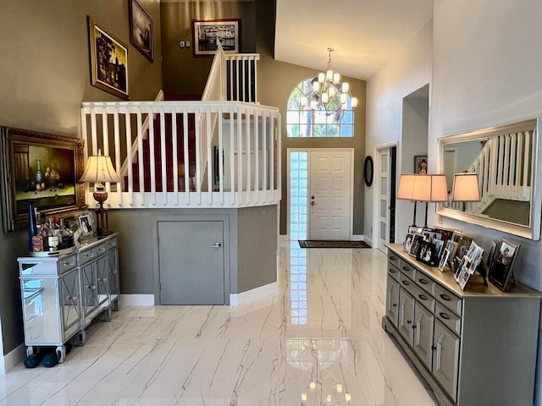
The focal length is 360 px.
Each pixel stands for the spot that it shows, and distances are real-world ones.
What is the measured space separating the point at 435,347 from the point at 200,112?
3234 mm

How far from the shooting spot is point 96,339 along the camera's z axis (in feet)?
11.4

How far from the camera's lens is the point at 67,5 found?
3.68m

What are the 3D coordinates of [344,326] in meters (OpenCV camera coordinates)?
(0.75, 1.26, 3.72)

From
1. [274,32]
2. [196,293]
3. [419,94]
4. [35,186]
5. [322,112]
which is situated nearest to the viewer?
[35,186]

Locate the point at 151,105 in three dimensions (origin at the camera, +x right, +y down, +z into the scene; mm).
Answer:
(-1353, -1104, 4094)

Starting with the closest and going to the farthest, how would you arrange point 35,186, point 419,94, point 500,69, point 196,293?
point 500,69 < point 35,186 < point 196,293 < point 419,94

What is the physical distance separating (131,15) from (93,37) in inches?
61.1

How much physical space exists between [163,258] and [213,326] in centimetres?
108

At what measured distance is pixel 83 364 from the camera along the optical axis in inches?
118

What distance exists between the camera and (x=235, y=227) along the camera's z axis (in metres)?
4.26

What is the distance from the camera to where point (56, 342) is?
2.97 metres

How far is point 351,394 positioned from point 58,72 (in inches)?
152

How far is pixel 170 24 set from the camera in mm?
7301

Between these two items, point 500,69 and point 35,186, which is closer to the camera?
point 500,69

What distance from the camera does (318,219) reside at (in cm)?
809

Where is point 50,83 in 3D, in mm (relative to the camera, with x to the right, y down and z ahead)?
(-2076, -1128, 3412)

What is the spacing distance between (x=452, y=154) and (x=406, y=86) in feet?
8.52

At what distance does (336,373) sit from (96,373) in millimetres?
1893

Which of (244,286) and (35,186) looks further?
(244,286)

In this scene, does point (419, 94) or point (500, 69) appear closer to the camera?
point (500, 69)

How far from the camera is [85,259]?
3352mm

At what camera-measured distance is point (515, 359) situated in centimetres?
221
